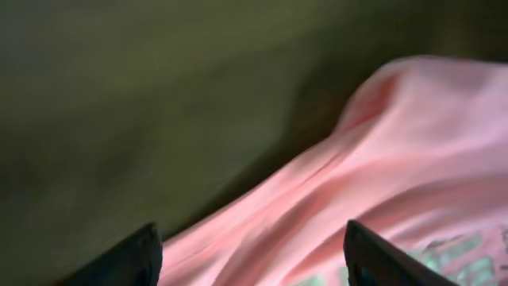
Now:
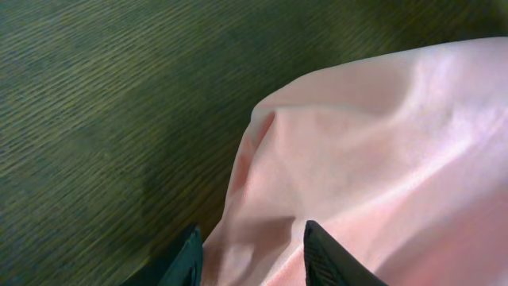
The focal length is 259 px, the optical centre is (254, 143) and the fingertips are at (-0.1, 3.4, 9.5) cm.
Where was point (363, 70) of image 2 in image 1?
[460, 69]
